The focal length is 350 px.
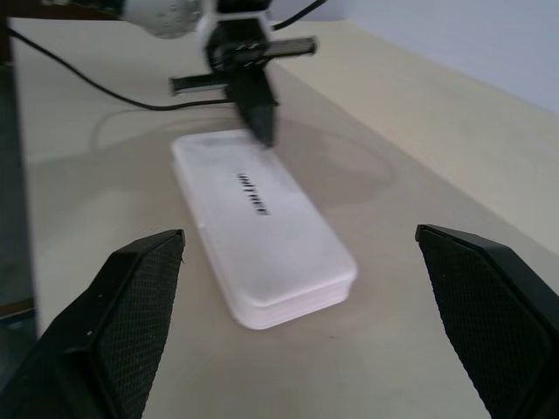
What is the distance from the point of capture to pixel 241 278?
0.205 m

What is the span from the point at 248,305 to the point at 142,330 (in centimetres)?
12.9

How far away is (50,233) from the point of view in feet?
0.804

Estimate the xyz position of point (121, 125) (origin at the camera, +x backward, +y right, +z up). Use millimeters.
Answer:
(-360, -162, 91)

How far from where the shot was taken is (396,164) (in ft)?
1.206

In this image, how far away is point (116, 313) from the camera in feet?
0.198

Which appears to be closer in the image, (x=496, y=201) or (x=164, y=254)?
(x=164, y=254)

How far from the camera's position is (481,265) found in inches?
2.81

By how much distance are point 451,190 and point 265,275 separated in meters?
0.238

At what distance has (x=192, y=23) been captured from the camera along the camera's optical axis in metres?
0.313

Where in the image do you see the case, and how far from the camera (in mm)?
(270, 235), 232 mm

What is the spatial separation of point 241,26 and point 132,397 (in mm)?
268

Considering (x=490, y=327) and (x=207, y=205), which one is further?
(x=207, y=205)

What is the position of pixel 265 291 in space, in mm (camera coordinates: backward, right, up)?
(-198, -6, -47)

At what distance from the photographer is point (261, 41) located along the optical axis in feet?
0.858

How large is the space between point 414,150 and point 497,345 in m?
0.363

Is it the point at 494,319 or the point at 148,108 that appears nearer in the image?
the point at 494,319

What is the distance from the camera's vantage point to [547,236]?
31.0 centimetres
